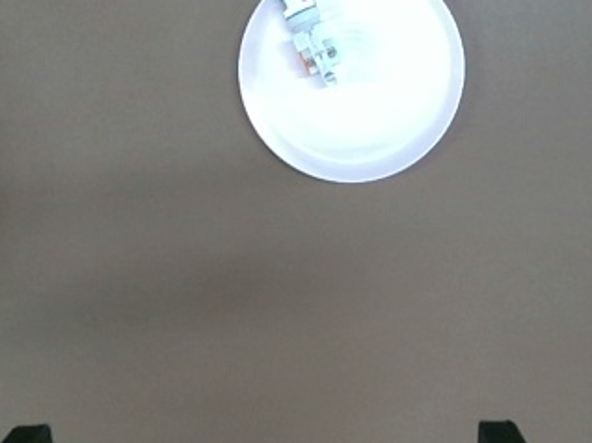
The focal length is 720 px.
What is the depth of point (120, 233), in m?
0.631
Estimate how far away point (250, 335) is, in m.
0.641
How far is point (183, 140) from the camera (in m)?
0.617
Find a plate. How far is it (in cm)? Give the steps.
Location: (403, 97)
Edge pixels: (239, 69), (464, 69)
Apparent size = 464 − 239 = 225 px
Actual size ≈ 18.5 cm
Depth = focal length × actual size ÷ apparent size = 720 × 18.5 ÷ 225 = 59.2 cm
